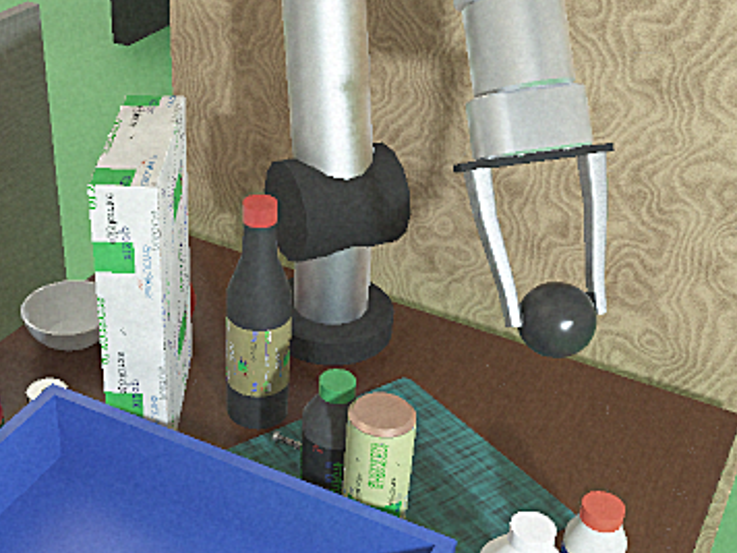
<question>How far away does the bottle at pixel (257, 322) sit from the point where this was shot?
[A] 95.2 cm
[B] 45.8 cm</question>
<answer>[A] 95.2 cm</answer>
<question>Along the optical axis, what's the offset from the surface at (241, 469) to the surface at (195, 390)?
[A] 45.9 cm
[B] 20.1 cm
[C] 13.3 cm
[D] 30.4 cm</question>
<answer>[B] 20.1 cm</answer>
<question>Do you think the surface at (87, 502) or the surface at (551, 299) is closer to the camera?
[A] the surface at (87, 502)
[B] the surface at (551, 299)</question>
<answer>[B] the surface at (551, 299)</answer>
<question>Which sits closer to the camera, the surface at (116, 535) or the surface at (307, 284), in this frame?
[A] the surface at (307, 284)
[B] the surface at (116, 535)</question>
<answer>[B] the surface at (116, 535)</answer>
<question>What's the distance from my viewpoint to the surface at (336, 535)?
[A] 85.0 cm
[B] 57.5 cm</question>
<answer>[A] 85.0 cm</answer>
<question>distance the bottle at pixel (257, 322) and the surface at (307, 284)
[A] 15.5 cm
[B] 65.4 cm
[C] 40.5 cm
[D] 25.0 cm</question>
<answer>[A] 15.5 cm</answer>
